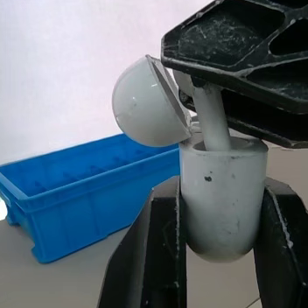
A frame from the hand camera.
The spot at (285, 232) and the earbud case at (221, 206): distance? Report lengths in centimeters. Approx. 1.4 centimeters
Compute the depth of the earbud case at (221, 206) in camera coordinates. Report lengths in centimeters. Approx. 7.1 centimeters
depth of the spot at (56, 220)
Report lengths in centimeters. Approx. 42.2 centimeters
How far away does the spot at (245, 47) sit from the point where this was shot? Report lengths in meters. Approx. 0.063 meters
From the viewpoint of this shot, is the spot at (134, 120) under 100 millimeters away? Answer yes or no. Yes
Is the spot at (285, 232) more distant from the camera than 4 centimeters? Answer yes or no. Yes
